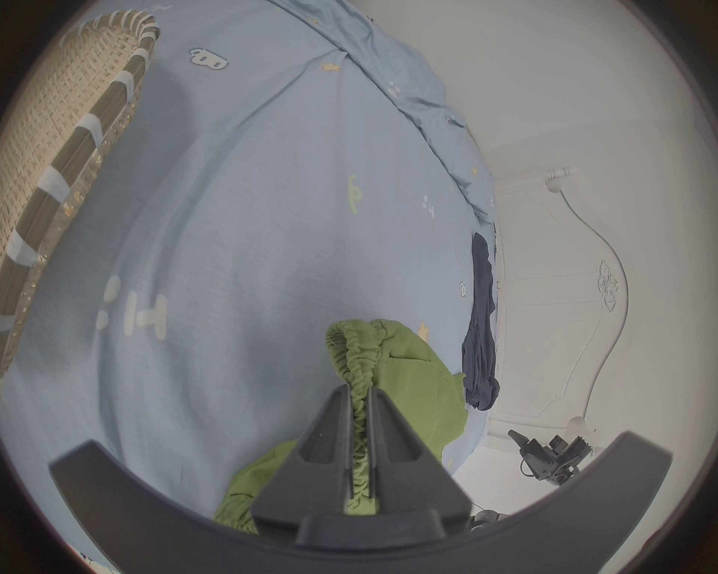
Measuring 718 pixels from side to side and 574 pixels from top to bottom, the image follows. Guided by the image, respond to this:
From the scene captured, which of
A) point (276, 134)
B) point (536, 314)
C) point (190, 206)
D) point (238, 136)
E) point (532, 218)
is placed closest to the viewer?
point (190, 206)

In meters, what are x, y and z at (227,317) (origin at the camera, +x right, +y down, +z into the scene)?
(-0.091, 0.021, 0.118)

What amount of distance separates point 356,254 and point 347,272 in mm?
25

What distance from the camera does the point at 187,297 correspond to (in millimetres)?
100

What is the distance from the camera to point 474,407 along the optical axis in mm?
453

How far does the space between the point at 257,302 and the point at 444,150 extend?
0.574 metres

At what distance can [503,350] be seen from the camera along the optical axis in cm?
74.3

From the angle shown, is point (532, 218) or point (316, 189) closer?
point (316, 189)

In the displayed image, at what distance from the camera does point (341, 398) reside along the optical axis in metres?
0.077

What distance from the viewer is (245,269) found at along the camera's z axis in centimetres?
12.9

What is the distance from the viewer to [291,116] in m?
0.156

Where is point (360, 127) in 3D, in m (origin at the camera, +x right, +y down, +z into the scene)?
(0.002, -0.229, 0.230)

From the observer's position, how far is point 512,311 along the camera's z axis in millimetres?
770

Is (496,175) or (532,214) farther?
(496,175)

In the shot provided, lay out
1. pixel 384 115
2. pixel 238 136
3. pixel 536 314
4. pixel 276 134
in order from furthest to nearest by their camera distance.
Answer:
pixel 536 314
pixel 384 115
pixel 276 134
pixel 238 136

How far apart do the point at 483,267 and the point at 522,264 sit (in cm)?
49.6

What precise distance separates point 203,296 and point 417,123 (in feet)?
1.734

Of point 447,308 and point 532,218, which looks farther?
point 532,218

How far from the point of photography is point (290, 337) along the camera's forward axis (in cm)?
14.9

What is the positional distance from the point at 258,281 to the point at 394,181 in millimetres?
247

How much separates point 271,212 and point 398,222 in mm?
182

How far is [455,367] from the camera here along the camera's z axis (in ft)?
1.286

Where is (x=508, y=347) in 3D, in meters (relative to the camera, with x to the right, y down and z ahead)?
(0.683, 0.275, 0.732)
